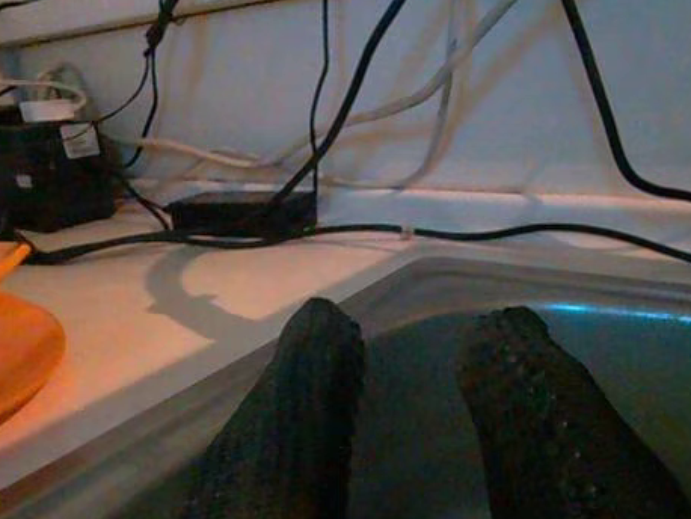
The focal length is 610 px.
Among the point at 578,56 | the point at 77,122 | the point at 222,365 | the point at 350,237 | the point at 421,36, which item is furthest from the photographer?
the point at 77,122

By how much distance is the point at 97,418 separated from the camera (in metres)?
0.258

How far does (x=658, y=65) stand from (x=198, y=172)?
423 millimetres

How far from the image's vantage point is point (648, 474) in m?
0.060

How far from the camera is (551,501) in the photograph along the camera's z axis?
0.211ft

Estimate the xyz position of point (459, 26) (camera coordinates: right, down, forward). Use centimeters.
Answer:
(7.7, -15.7, 41.1)

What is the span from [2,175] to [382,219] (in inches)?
15.31

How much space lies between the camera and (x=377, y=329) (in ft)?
1.076

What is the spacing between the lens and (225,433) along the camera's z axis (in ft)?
0.256

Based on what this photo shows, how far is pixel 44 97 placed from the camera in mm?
698

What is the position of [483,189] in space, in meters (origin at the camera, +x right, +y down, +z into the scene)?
(0.103, -0.052, 0.451)

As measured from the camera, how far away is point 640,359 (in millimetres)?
314

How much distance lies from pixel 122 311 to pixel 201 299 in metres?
0.048

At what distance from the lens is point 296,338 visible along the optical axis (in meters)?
0.092

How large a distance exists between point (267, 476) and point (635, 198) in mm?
385

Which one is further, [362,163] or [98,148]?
[98,148]

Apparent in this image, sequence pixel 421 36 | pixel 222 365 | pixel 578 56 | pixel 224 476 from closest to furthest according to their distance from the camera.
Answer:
pixel 224 476
pixel 222 365
pixel 578 56
pixel 421 36

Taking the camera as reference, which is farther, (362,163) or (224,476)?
(362,163)

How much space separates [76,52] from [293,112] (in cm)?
32.2

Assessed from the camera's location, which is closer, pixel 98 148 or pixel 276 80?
pixel 276 80

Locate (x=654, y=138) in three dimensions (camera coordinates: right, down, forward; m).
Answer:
(0.189, -0.074, 0.364)

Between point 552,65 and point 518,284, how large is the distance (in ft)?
0.472

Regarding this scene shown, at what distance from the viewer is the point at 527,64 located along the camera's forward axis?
1.295 ft
